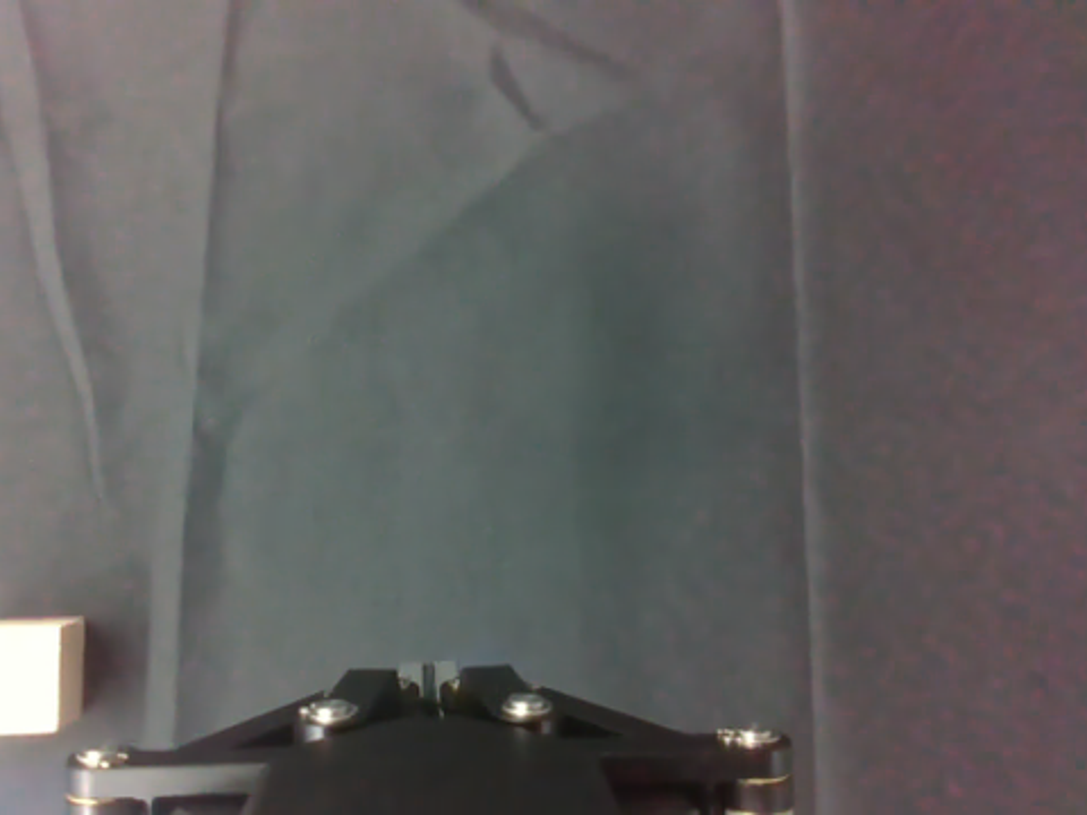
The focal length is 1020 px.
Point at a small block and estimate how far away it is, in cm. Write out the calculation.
Location: (16, 668)
Opposite edges: (13, 621), (18, 734)
Apparent size = sqrt((18 - 13)^2 + (734 - 621)^2) = 113 px
Real size: about 3.1 cm
Distance from the camera = focal length * real size / apparent size = 1020 * 3.1 / 113 = 28.0 cm
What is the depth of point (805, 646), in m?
0.34
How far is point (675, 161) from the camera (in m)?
0.36
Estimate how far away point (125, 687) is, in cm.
32.1
